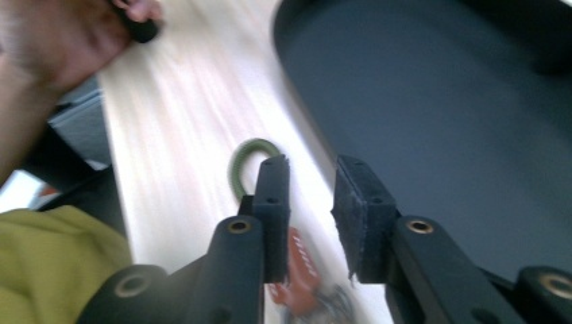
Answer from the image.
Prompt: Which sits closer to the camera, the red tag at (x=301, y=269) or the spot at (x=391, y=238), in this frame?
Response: The spot at (x=391, y=238)

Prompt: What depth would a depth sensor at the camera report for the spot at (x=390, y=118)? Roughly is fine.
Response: Approx. 18 cm

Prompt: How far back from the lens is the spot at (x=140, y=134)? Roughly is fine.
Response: Approx. 22 cm

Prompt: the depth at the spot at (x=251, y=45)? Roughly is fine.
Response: Approx. 24 cm

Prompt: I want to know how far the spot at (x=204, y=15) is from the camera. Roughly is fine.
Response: Approx. 27 cm

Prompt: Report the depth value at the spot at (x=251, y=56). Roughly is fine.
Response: Approx. 23 cm

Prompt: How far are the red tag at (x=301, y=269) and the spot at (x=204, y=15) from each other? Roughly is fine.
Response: Approx. 24 cm

